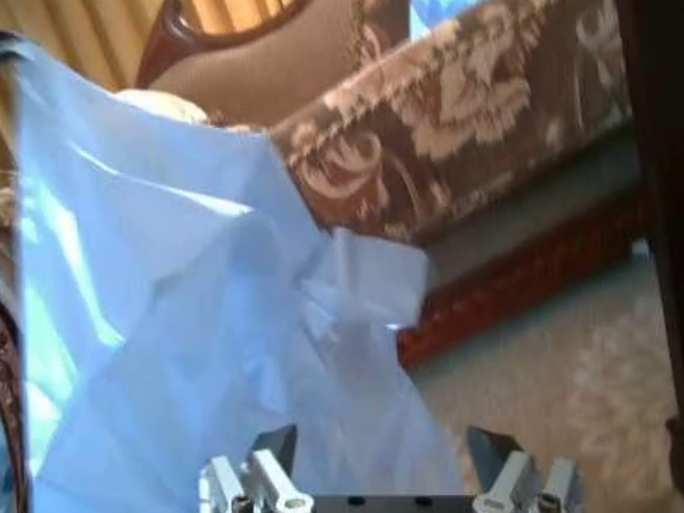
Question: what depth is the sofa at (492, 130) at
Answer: about 69.6 centimeters

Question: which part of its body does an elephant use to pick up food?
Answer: Its trunk

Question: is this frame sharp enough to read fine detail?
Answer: No, the picture is soft and somewhat blurry, so fine detail is lost.

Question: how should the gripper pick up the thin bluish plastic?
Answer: Pinch a loose fold and lift slowly, since thin plastic can slip, stretch or tear.

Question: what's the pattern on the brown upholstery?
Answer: It has a floral pattern with pale flowers and curling scrolls on brown.

